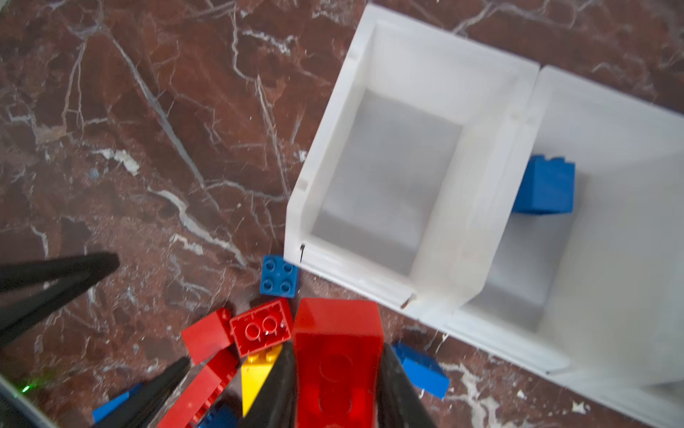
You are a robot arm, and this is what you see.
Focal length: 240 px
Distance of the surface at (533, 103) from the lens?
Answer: 15.2 cm from the camera.
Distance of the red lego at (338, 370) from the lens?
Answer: 8.7 cm from the camera.
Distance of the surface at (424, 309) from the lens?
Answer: 18.0 cm from the camera.
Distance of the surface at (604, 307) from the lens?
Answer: 17.2 cm from the camera.
